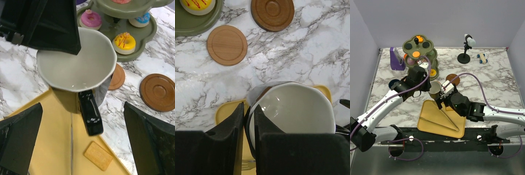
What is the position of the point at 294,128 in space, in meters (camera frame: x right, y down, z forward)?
(0.038, 0.050, 0.174)

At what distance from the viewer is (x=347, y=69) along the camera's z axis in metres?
0.427

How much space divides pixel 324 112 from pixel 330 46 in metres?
0.330

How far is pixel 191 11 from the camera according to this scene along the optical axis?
0.918 feet

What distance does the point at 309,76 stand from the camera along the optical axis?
38.9 centimetres

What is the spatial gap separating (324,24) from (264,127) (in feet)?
1.342

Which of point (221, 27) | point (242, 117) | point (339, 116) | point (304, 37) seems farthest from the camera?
point (339, 116)

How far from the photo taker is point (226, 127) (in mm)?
84

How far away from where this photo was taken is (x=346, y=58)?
42.5 cm

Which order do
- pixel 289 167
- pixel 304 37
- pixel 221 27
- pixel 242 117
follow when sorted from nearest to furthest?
pixel 289 167 < pixel 242 117 < pixel 221 27 < pixel 304 37

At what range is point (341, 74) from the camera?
1.380 feet

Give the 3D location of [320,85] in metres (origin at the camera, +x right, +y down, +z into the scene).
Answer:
(0.153, -0.005, 0.385)

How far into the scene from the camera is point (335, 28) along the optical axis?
1.349 ft

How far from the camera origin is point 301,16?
379 millimetres

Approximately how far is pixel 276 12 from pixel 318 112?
0.293 meters

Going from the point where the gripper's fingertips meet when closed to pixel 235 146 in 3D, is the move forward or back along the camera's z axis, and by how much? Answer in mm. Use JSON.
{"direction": "back", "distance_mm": 71}

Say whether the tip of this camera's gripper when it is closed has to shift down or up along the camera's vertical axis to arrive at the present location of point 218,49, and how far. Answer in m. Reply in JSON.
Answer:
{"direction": "up", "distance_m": 0.105}

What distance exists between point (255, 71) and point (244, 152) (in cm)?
19.5

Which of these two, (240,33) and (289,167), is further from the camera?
(240,33)

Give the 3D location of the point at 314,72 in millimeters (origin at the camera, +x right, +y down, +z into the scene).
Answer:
(141, -42, 394)

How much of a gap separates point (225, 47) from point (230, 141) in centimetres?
28.5

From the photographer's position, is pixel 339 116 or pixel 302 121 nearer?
pixel 302 121

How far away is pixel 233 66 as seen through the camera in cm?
33.0

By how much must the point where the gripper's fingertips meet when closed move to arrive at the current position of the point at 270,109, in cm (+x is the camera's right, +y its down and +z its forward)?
(2.3, 0.7, 3.2)

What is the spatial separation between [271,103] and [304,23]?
29.4 cm

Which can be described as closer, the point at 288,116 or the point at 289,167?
the point at 289,167

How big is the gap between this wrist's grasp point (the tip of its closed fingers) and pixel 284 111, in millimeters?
51
